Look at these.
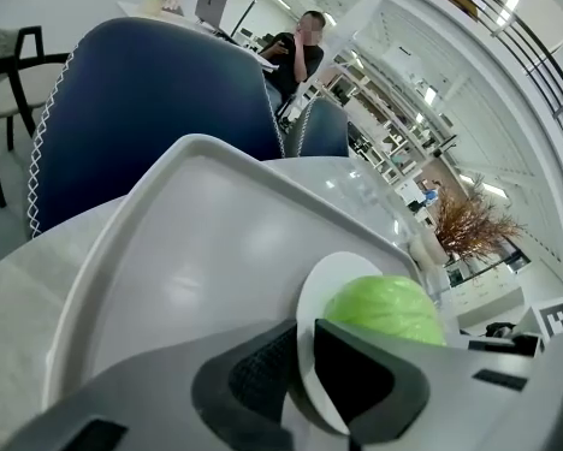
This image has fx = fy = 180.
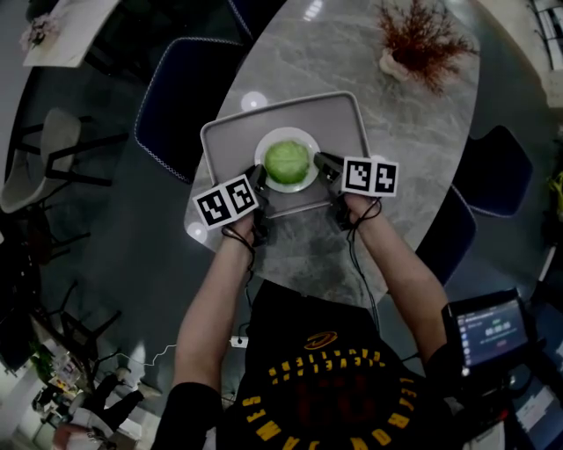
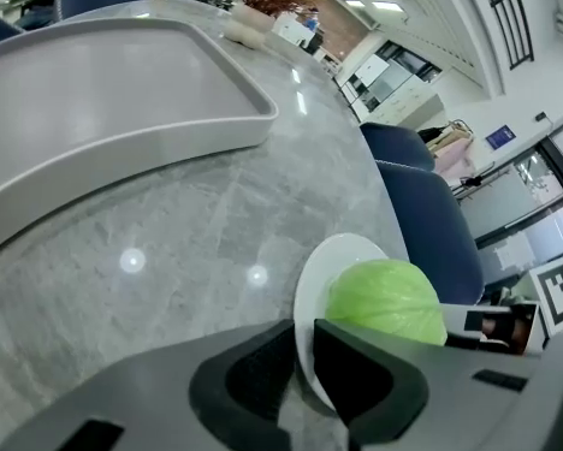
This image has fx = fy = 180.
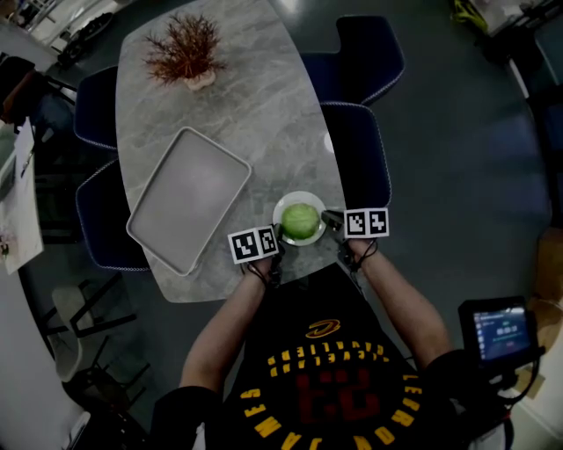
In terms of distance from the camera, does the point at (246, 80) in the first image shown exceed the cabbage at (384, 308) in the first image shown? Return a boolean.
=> true
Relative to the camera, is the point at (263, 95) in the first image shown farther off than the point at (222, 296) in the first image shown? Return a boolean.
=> true
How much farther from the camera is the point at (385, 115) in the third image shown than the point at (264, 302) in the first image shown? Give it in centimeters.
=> 300.3 centimeters
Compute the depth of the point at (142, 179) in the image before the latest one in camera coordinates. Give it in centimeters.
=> 9.7 centimeters
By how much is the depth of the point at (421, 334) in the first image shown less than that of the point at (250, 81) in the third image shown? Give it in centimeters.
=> 8.1 centimeters
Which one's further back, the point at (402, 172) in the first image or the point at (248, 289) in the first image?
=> the point at (402, 172) in the first image
